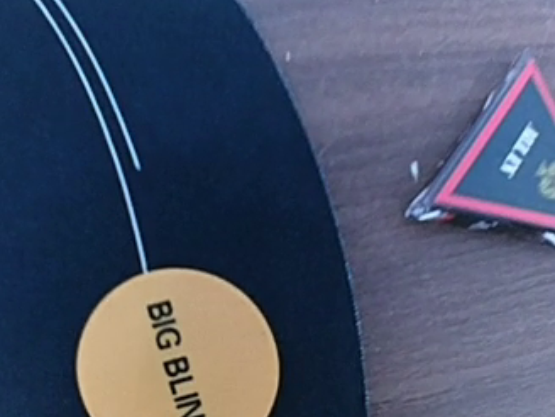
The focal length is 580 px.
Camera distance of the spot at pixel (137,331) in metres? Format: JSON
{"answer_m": 0.133}
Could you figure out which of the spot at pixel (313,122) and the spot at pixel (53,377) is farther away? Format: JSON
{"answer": "spot at pixel (313,122)"}
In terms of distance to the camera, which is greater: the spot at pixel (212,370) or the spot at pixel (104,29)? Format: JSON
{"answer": "spot at pixel (104,29)"}
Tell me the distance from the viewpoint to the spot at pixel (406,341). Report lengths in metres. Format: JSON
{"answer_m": 0.147}
